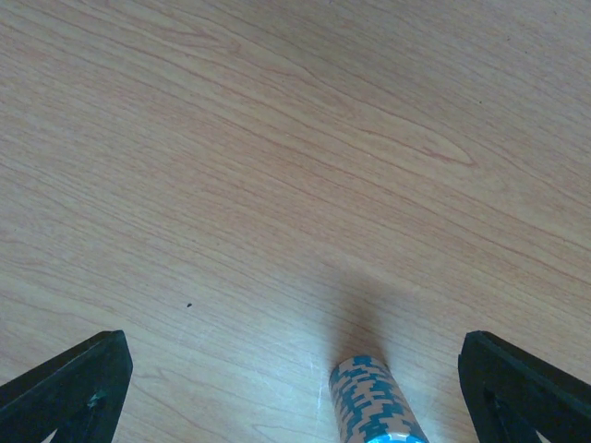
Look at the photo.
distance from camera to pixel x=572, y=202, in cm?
I'd estimate 20.8 cm.
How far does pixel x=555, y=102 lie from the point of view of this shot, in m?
0.200 m.
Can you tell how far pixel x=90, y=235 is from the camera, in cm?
Depth: 20.9 cm.
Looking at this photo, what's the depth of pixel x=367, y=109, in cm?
Maybe 20.1 cm.
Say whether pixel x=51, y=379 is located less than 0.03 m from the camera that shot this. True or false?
False.
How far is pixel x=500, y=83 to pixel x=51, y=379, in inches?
The distance is about 9.2 in.
